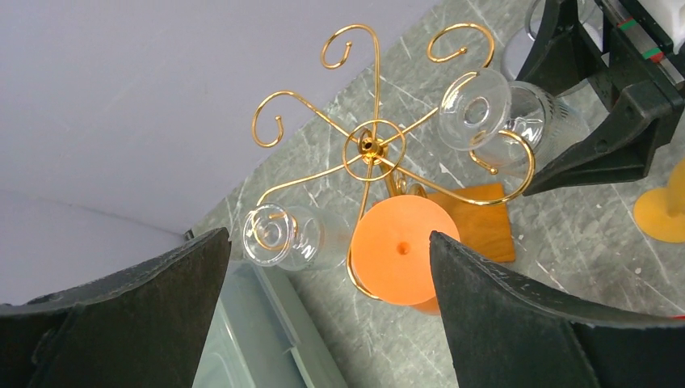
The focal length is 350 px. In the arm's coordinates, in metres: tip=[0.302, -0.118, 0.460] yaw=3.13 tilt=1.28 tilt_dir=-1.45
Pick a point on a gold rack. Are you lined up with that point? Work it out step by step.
Gold rack: at (371, 145)
Where the gripper would land if lowered straight down: (391, 271)
Gap right in the picture ~ -0.016 m
Gap up in the picture ~ 0.106 m
Picture right, in the arm's axes = (cos(yaw), sin(yaw)) = (cos(3.13), sin(3.13)) = (-1.000, 0.012)
Picture up, in the arm's axes = (-sin(yaw), cos(yaw)) = (-0.012, -1.000)
Move = gap right * picture right + gap up * picture up = -0.016 * (-1.000, 0.012) + 0.106 * (-0.012, -1.000) = (0.015, -0.106) m
New position = tip + move = (0.302, -0.118) + (0.015, -0.106) = (0.317, -0.224) m
Distance to move = sqrt(0.015**2 + (-0.106)**2) = 0.107 m
Lined up (within 0.02 m)? 0.107 >= 0.02, so no
